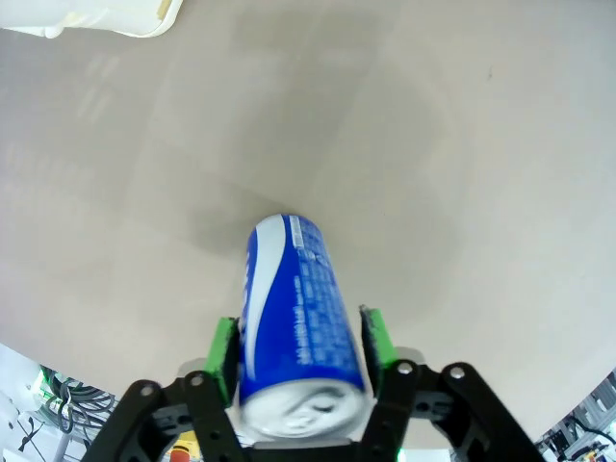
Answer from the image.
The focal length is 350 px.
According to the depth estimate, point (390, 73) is 18.5 cm from the camera.
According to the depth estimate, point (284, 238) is 18.1 cm from the camera.
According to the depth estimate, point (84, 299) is 24.5 cm from the camera.
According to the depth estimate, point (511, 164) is 21.9 cm from the camera.
